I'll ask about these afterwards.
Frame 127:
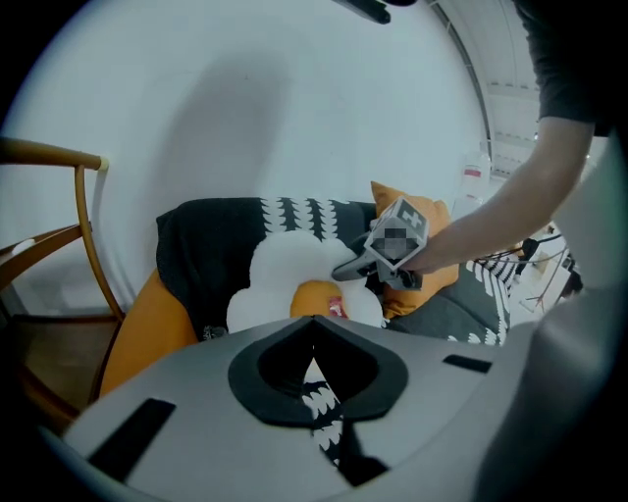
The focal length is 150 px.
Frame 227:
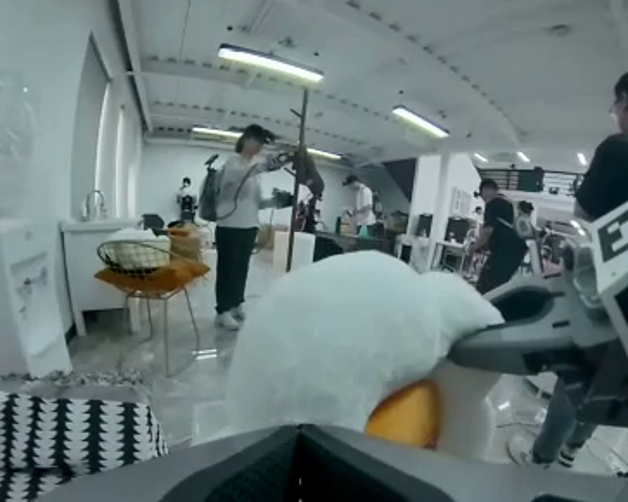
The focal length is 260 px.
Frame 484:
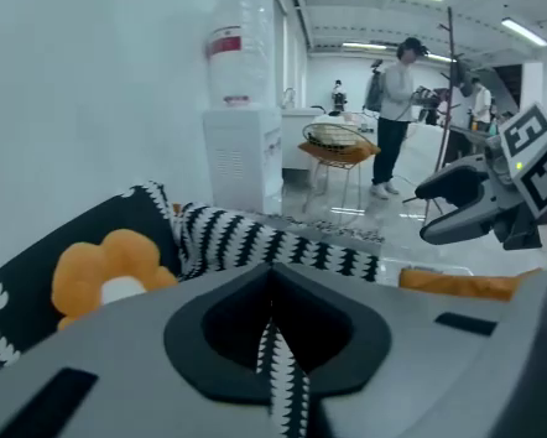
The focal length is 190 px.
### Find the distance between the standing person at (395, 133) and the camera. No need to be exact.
147 cm

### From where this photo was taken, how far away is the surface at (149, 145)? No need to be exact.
50 cm

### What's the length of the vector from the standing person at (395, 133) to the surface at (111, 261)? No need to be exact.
208 cm

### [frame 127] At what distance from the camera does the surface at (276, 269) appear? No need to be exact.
25 cm

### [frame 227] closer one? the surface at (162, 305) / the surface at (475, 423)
The surface at (475, 423)

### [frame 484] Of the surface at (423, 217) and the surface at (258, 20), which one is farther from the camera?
The surface at (423, 217)

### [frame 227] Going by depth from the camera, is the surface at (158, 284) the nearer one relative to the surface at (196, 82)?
Yes

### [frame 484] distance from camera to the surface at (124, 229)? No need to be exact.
40 cm

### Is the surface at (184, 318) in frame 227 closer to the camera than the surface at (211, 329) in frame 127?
No

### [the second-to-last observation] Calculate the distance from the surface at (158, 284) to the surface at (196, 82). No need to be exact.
421 cm

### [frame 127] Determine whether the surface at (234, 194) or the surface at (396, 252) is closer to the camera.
The surface at (396, 252)

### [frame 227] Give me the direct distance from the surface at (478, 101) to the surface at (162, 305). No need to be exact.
491 cm

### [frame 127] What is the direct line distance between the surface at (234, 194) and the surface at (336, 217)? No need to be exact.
25 cm

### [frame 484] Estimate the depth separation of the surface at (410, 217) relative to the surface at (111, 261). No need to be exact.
119 cm

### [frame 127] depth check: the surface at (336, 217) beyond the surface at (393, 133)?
No

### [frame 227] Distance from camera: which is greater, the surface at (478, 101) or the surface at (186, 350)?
The surface at (478, 101)

